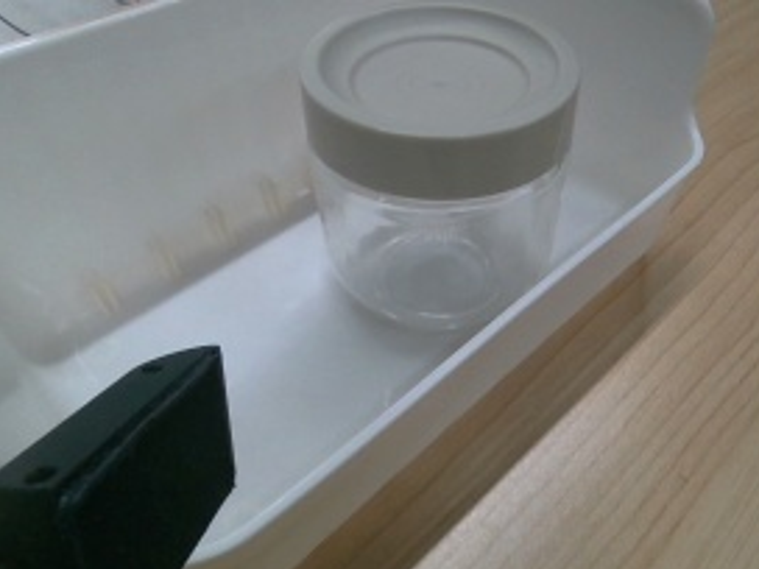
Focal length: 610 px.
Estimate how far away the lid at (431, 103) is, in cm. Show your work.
True size ≈ 7.0 cm
Edges: (305, 103), (573, 103)
Apparent size = 573 - 305 = 268 px
Depth = focal length × true size / apparent size = 610 × 7.0 / 268 = 15.9 cm
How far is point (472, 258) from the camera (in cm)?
18.3
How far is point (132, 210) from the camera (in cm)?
21.2
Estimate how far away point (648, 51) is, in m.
0.22
